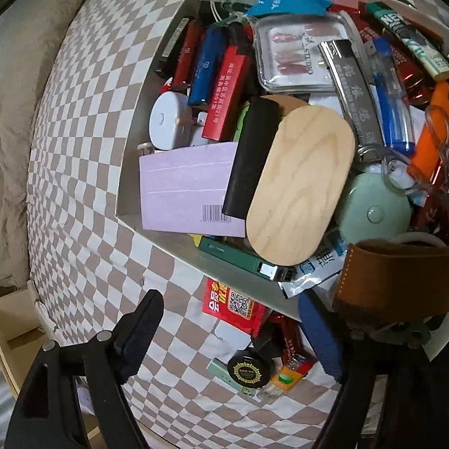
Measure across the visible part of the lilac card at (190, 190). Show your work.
Actual span ≈ 6.4 cm
Edges: (186, 147), (194, 233)
Apparent span = √((194 − 186)² + (233 − 147)²) = 86 px
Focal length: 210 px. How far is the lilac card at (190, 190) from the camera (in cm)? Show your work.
Distance = focal length × actual span / apparent span = 210 × 6.4 / 86 = 15.6 cm
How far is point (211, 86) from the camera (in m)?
0.12
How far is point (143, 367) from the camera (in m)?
0.30
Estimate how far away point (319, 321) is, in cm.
8.3
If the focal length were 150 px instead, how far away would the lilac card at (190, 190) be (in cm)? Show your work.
Distance = focal length × actual span / apparent span = 150 × 6.4 / 86 = 11.2 cm
